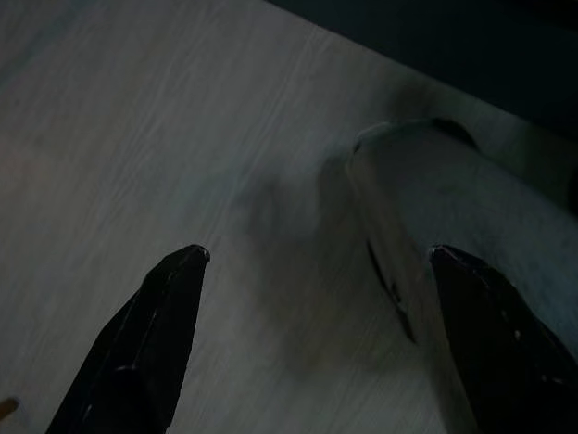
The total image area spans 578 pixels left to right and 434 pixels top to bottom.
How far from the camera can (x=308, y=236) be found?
54.6cm

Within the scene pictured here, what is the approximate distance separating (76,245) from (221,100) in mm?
322

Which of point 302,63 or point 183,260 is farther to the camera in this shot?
point 302,63

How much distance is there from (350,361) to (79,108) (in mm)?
576

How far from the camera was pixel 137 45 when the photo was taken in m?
0.598

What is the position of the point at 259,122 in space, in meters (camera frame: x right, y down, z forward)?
(-0.044, -0.141, 0.565)

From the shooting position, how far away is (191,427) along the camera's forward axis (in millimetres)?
561

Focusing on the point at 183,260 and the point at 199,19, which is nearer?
the point at 183,260

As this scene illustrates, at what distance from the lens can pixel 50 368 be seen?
0.589 metres

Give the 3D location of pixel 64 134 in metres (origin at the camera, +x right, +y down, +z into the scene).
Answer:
(-0.362, -0.132, 0.604)

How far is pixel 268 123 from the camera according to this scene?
563 mm

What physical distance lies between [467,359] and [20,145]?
727mm

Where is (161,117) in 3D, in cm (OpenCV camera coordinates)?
(-19.9, -15.6, 58.6)

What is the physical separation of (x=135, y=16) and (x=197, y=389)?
0.594 m

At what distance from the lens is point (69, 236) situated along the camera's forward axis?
0.592m

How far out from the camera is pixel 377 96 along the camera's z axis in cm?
54.9

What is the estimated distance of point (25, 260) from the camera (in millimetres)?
597

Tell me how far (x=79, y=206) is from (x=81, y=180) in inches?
1.63

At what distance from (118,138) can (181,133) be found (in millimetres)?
104

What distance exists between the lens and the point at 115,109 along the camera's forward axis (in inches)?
23.48
